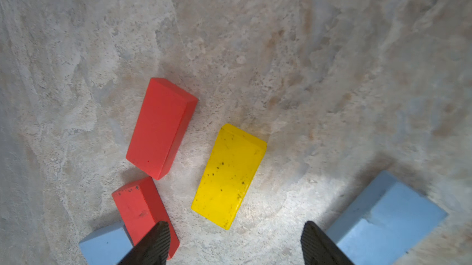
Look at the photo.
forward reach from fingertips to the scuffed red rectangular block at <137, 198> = 4.1 centimetres
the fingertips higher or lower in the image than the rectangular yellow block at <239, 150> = lower
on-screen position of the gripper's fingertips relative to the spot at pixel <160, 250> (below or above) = above
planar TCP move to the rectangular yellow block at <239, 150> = right by 0.2 centimetres / up by 2.2 centimetres
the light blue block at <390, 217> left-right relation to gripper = right
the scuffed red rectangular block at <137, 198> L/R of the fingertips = left
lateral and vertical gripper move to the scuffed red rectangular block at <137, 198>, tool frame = left by 7.5 centimetres / down by 2.6 centimetres
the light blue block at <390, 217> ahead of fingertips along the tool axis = 0.7 centimetres
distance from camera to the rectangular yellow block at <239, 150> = 11.5 centimetres
